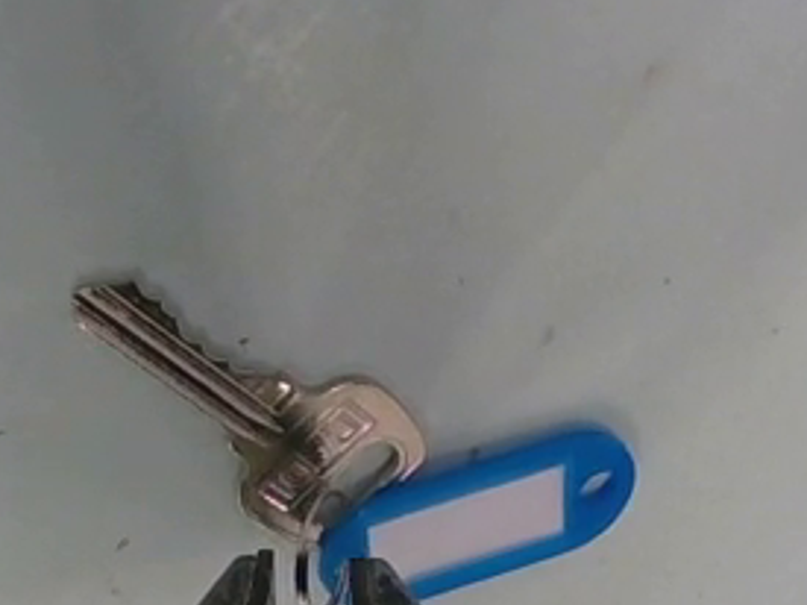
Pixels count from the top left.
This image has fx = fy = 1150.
Query: How long does the glossy blue oblong plastic tag measure from end to end?
[a] 0.026 m
[b] 0.049 m
Result: b
Query: Distance of the key seen at 321,447 from the lens?
[a] 0.328 m
[b] 0.154 m
[c] 1.499 m
[d] 0.701 m
Result: b
